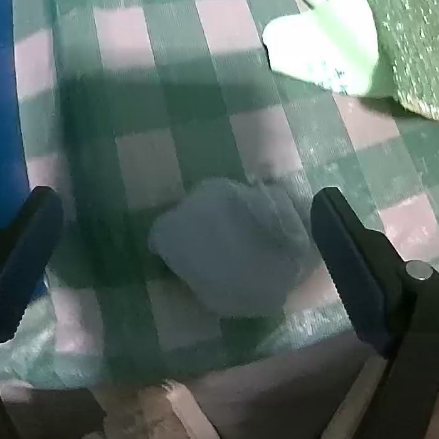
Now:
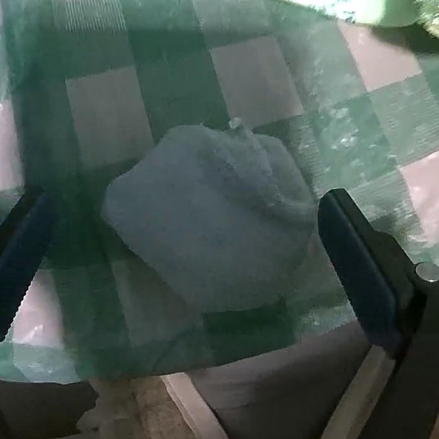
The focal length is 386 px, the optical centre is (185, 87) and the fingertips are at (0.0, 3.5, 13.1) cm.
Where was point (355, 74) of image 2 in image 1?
[345, 137]
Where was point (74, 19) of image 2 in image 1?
[121, 88]
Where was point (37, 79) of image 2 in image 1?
[90, 136]
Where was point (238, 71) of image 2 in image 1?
[251, 134]
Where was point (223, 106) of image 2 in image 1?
[239, 162]
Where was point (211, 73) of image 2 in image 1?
[230, 135]
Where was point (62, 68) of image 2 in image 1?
[111, 128]
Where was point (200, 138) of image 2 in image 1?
[225, 188]
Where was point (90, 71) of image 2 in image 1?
[134, 131]
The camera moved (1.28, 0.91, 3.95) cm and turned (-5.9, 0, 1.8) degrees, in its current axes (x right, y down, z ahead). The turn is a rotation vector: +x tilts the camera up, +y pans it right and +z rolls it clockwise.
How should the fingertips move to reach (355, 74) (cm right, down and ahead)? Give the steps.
Match in image 1: (345, 137)
Lens distortion: too large to triangulate
Estimated depth: about 15.2 cm
Right of the camera: about 7.2 cm
Down from the camera: about -0.5 cm
Offset = (right, down, depth) - fingertips = (7.2, -0.5, 15.2) - (0.0, 3.5, 13.1) = (7.2, -4.0, 2.1) cm
Would closing now pinch that exact spot? no
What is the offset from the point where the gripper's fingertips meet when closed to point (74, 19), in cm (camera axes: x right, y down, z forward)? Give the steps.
Match in image 1: (121, 88)
Lens distortion: too large to triangulate
Estimated depth: about 15.4 cm
Right of the camera: about -4.6 cm
Down from the camera: about -2.8 cm
Offset = (right, down, depth) - fingertips = (-4.6, -2.8, 15.4) - (0.0, 3.5, 13.1) = (-4.6, -6.3, 2.3) cm
Would closing now pinch that exact spot? no
